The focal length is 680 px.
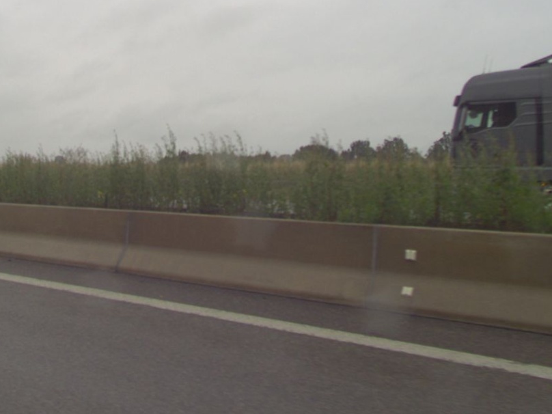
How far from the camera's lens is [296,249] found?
7.65 m

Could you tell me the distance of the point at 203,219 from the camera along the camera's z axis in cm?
951

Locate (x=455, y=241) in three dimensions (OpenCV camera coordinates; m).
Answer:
(1.65, 0.30, 6.83)

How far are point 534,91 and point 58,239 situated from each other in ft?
41.0

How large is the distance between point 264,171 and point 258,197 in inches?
16.4

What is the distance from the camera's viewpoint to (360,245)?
7.33m

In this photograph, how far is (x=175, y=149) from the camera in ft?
31.7

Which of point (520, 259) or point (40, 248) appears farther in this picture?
point (40, 248)

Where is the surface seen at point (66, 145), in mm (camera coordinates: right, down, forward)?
(-3399, -957, 10702)

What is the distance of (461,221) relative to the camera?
786 centimetres

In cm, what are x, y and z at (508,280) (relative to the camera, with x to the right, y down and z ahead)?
(202, 62, 658)

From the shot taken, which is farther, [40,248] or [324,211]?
[40,248]

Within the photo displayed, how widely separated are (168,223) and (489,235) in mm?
3870

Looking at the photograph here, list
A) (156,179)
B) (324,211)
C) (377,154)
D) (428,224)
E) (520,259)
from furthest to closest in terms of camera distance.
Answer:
(156,179) → (324,211) → (377,154) → (428,224) → (520,259)

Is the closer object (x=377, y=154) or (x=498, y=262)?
(x=498, y=262)

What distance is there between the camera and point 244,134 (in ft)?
30.3

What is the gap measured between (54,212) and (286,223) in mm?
3515

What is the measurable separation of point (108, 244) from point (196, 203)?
136cm

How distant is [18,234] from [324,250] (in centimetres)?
531

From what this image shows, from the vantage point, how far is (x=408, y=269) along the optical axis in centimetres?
707

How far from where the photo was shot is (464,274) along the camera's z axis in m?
6.88

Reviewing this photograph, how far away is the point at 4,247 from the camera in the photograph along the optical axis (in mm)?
10298

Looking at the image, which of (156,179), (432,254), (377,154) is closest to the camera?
(432,254)
